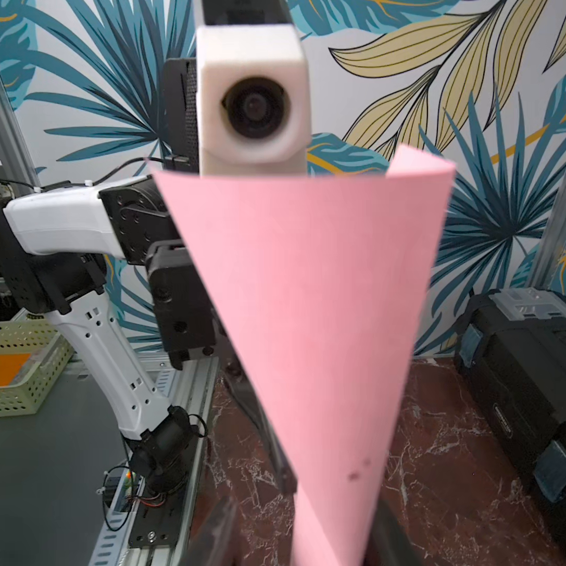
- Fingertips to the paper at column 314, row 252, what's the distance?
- approx 3.0 inches
